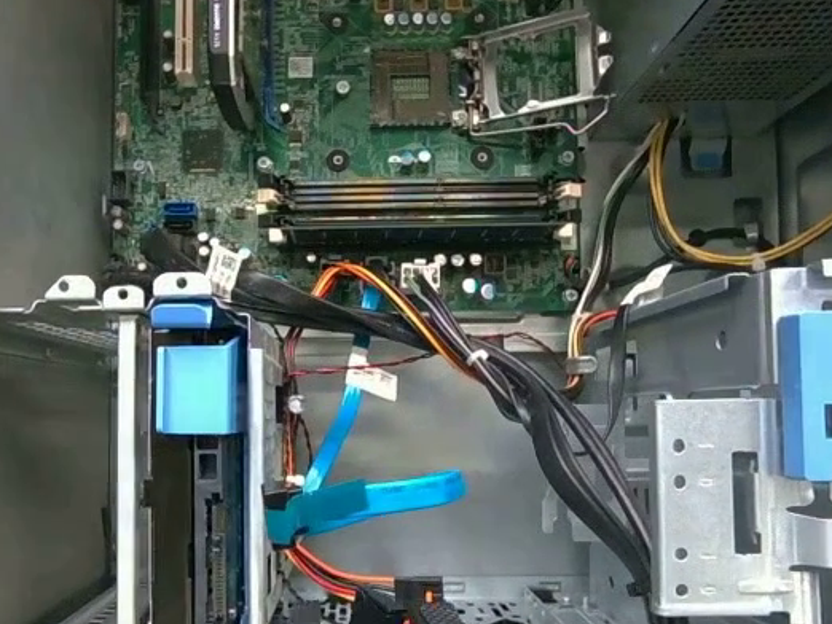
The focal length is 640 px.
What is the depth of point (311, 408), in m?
0.341
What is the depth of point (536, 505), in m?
0.338
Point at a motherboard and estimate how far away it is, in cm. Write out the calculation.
Pixel: (294, 132)
Opposite edges: (115, 157), (579, 157)
Size in pixels = 579 - 115 = 464 px
Real size ≈ 24.2 cm
Depth = focal length · real size / size in pixels = 640 · 24.2 / 464 = 33.4 cm
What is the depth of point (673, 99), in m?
0.292
